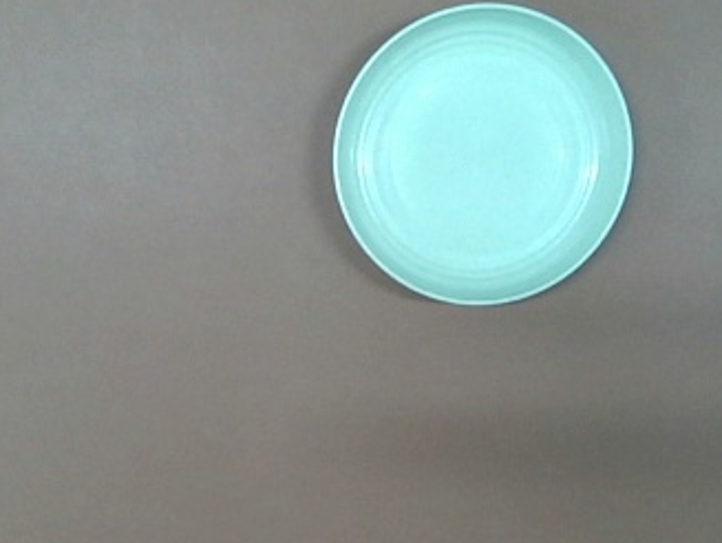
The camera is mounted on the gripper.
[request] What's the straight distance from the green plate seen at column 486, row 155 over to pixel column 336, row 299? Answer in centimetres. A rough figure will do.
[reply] about 15 cm
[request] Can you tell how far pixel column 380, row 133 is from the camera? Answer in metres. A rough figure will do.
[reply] about 0.60 m
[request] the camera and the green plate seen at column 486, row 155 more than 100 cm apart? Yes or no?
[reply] no
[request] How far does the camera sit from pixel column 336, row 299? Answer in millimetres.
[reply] about 622 mm
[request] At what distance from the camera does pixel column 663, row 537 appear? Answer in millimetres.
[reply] about 642 mm
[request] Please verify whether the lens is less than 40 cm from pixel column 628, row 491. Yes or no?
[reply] no
